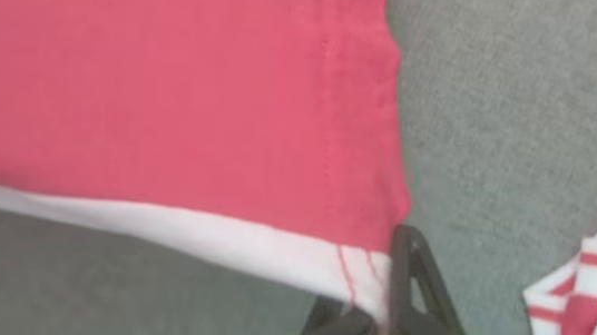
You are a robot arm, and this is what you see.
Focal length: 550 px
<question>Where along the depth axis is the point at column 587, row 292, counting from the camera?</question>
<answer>5.6 inches, roughly.</answer>
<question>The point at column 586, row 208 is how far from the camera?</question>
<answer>About 6.4 inches from the camera.</answer>
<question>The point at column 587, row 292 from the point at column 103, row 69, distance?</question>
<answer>Roughly 6.0 inches.</answer>
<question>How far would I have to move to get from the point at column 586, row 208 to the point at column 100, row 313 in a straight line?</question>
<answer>I'd say 6.1 inches.</answer>
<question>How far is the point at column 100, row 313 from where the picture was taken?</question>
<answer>I'd estimate 6.9 inches.</answer>
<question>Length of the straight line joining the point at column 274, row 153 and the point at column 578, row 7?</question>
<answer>approx 4.7 inches</answer>
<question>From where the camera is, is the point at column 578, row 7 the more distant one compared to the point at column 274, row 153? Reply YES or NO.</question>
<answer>YES</answer>
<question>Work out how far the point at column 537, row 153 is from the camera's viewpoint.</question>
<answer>That's 6.6 inches.</answer>
